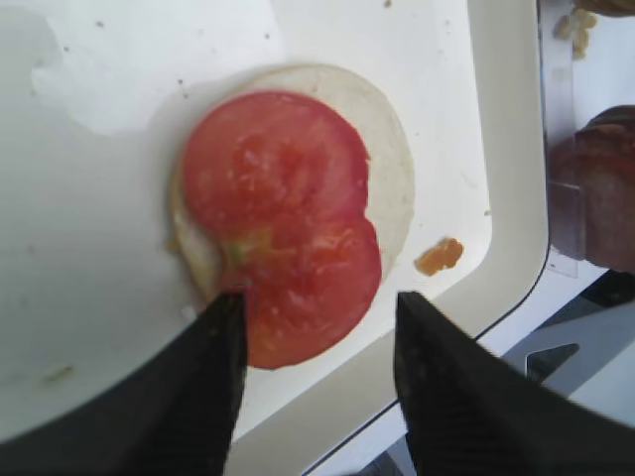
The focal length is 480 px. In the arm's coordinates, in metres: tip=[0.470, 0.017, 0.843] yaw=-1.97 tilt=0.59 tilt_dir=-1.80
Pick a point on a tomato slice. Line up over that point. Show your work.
Tomato slice: pixel (272, 154)
Where the gripper would land: (272, 290)
Offset right in the picture ≈ 0.003 m
Offset up in the picture ≈ 0.039 m
Picture right, in the arm's axes = (cos(yaw), sin(yaw)) = (cos(-1.97), sin(-1.97)) = (-0.389, -0.921)
Picture up, in the arm's axes = (-sin(yaw), cos(yaw)) = (0.921, -0.389)
Move = offset right × picture right + offset up × picture up = 0.003 × (-0.389, -0.921) + 0.039 × (0.921, -0.389) = (0.035, -0.018) m
Goal = tip + move = (0.470, 0.017) + (0.035, -0.018) = (0.505, -0.001) m
Length of the move = √(0.035² + (-0.018)²) = 0.039 m
Lined up to begin with (within 0.02 m)? 0.039 ≥ 0.02, so no
